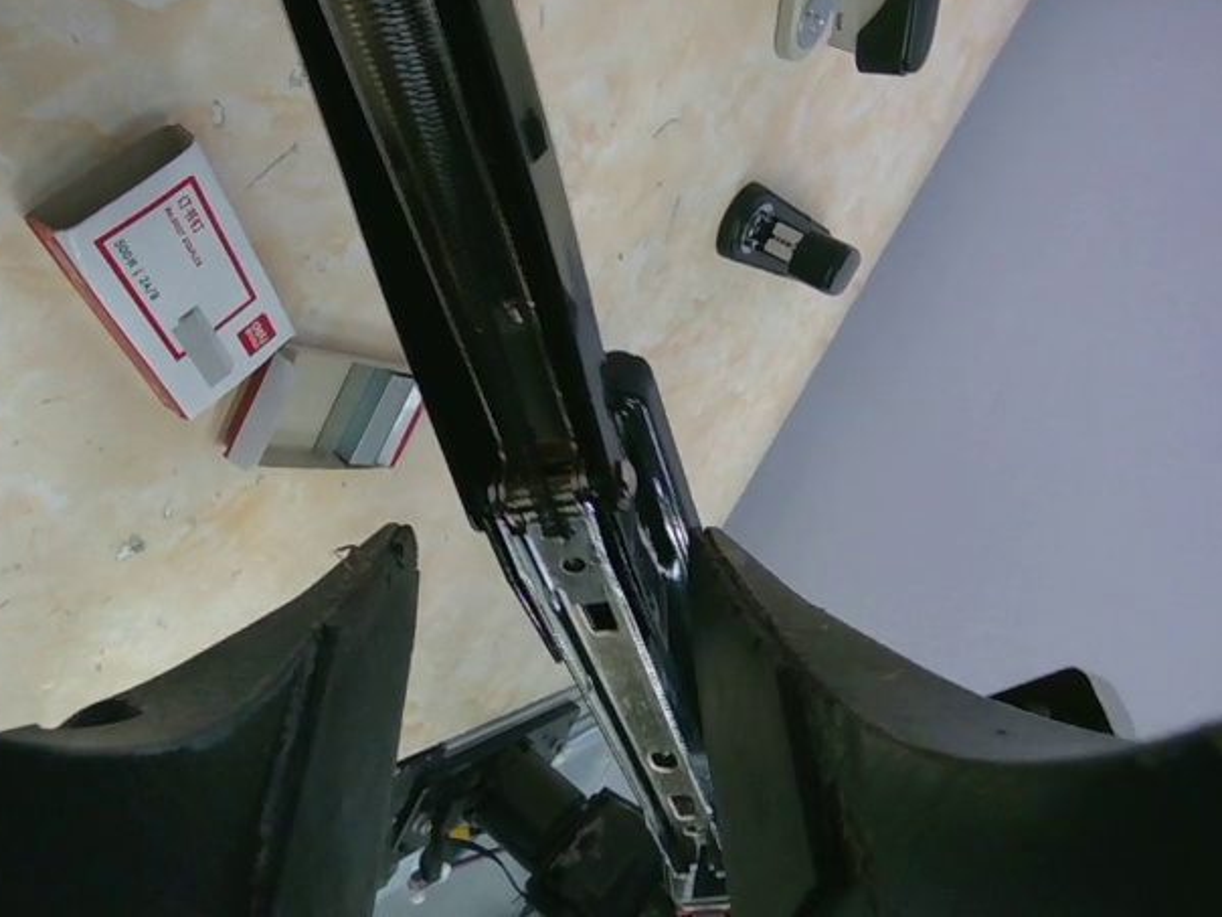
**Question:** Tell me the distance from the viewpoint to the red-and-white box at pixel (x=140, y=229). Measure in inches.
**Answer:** Roughly 7.6 in.

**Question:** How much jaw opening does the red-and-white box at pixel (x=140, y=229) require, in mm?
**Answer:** Looks like 39 mm.

